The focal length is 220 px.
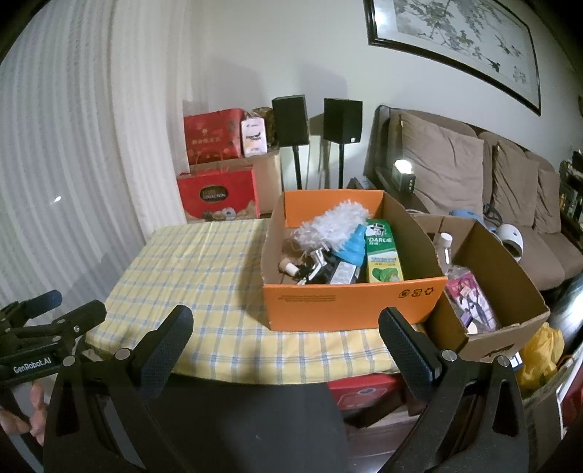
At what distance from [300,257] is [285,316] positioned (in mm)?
175

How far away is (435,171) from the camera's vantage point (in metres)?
0.84

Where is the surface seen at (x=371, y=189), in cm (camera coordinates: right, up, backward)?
(41.6, 25.7, -102.0)

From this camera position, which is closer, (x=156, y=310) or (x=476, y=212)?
(x=156, y=310)

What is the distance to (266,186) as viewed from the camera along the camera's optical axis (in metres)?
0.91

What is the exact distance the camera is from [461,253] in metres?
0.48

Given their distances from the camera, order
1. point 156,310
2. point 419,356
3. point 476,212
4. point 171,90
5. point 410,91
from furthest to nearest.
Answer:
point 410,91
point 476,212
point 171,90
point 156,310
point 419,356

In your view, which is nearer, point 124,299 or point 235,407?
point 235,407

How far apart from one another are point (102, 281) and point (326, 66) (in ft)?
4.50

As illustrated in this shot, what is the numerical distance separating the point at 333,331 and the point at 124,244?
61.8 centimetres

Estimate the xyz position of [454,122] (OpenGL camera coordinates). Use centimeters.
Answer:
(94.1, 66.6, -84.9)

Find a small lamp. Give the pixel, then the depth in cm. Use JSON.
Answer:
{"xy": [402, 168], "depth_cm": 72.4}

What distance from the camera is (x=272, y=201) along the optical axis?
0.95 meters

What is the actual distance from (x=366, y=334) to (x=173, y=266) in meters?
0.39

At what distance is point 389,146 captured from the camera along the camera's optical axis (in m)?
1.00

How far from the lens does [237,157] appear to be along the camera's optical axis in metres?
0.84

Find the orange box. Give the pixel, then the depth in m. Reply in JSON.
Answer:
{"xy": [350, 302], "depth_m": 0.254}

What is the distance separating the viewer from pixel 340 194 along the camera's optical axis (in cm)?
48.2

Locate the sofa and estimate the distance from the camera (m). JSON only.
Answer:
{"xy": [474, 175], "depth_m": 0.820}

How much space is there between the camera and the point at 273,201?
0.95m
